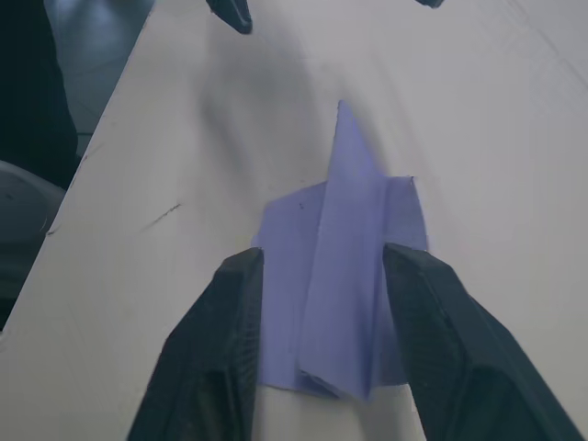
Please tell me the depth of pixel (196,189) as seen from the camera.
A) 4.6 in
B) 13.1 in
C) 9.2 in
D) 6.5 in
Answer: D) 6.5 in
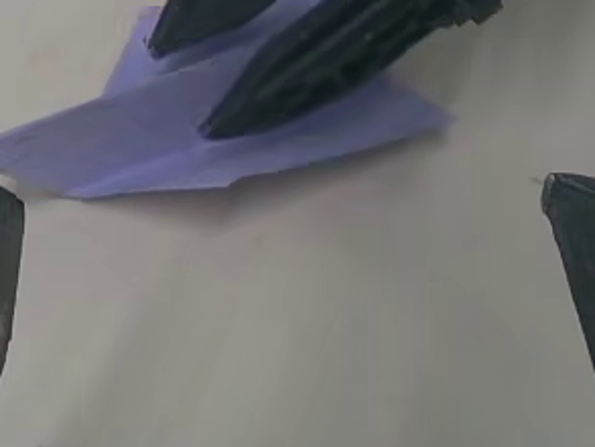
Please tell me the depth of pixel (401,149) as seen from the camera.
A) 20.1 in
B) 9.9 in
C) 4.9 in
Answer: B) 9.9 in
